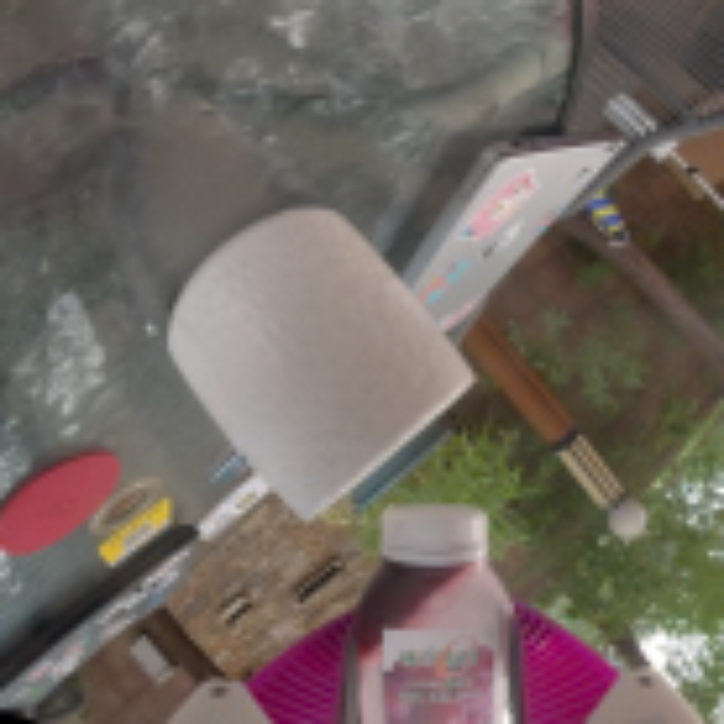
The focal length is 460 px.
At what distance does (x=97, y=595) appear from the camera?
363mm

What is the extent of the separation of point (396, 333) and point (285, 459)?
0.060 m

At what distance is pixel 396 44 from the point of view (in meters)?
0.134

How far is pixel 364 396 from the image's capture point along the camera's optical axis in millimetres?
154

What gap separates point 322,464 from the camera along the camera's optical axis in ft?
0.510

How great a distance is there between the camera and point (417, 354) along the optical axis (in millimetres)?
164

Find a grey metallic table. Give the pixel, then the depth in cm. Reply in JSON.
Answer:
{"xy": [107, 165], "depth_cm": 10.5}

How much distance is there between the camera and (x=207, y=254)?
17.2 centimetres

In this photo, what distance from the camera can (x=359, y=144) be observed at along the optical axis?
178 millimetres

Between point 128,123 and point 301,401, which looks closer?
point 128,123

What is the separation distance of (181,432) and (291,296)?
16.8cm

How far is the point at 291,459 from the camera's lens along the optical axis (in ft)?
0.526

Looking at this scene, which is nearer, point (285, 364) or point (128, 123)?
point (128, 123)

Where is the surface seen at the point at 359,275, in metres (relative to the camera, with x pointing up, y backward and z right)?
(0.033, -0.172, -0.002)

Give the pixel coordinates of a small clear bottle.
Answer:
[438, 679]

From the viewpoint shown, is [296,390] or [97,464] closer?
[296,390]

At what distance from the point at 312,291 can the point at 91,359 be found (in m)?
0.096

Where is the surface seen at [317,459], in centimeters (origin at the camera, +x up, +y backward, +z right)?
(-3.3, -15.6, -1.6)

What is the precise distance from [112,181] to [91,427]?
134mm

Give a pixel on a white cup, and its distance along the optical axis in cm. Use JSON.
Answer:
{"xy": [317, 359], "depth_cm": 15.6}
